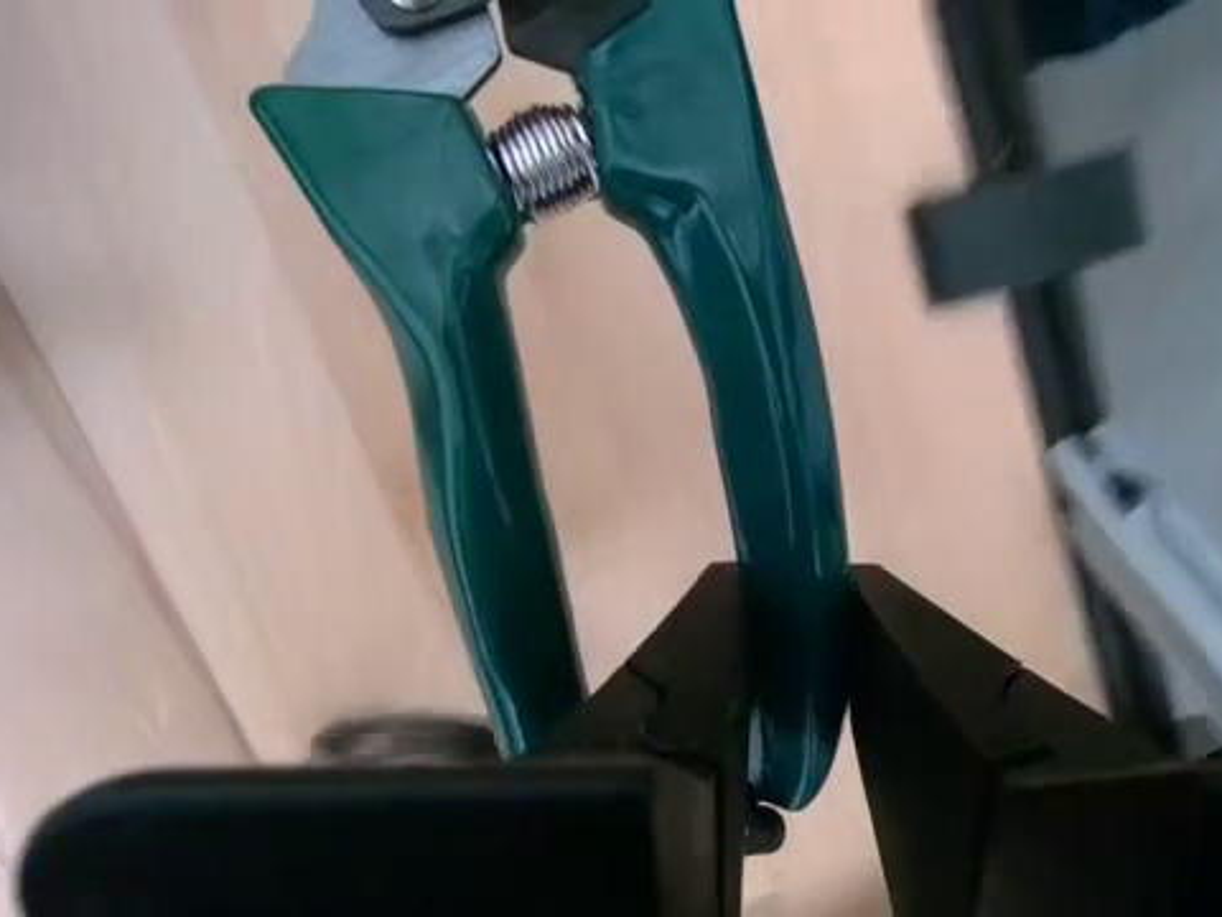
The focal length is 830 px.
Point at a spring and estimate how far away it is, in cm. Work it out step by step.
Position in the image: (540, 143)
Endpoints: (525, 110), (568, 208)
Size in the image = √((568 - 525)² + (208 - 110)²) = 107 px
True size ≈ 1.1 cm
Distance from the camera = focal length · true size / size in the image = 830 · 1.1 / 107 = 8.5 cm
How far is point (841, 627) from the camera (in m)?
0.093
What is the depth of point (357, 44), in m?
0.086
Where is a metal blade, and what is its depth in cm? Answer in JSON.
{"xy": [352, 54], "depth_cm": 8.6}
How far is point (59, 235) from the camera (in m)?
0.155
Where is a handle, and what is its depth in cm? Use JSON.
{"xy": [380, 151], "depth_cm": 8.5}
